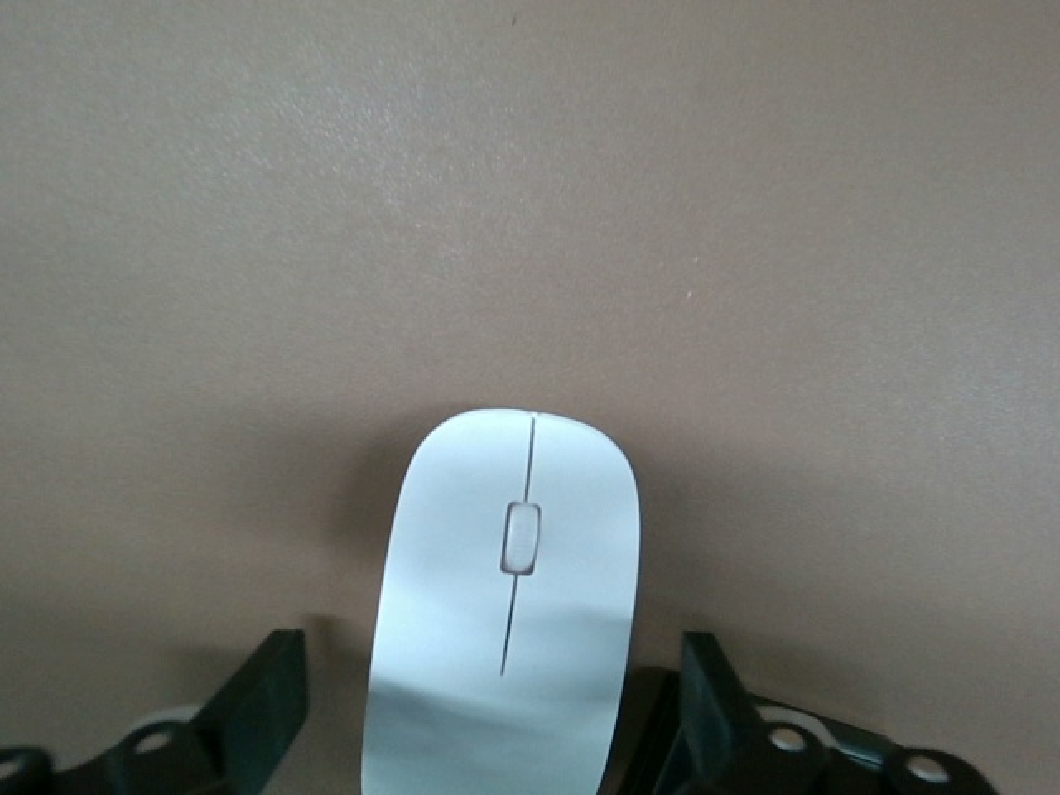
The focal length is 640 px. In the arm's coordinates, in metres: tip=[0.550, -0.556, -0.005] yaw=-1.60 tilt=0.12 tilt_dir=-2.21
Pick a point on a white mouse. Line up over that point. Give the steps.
White mouse: at (504, 613)
Going straight down, the gripper lands at: (494, 647)
Offset right in the image ≈ 0.003 m
Offset up in the image ≈ 0.017 m
Image right, in the arm's axes = (cos(yaw), sin(yaw)) = (cos(-1.60), sin(-1.60)) = (-0.029, -1.000)
Image up, in the arm's axes = (-sin(yaw), cos(yaw)) = (1.000, -0.029)
Move = offset right * image right + offset up * image up = 0.003 * (-0.029, -1.000) + 0.017 * (1.000, -0.029) = (0.017, -0.003) m
Target = tip + move = (0.550, -0.556) + (0.017, -0.003) = (0.567, -0.559) m
Distance to move = sqrt(0.017^2 + (-0.003)^2) = 0.017 m
Lined up to begin with (within 0.02 m)? 0.017 < 0.02, so yes
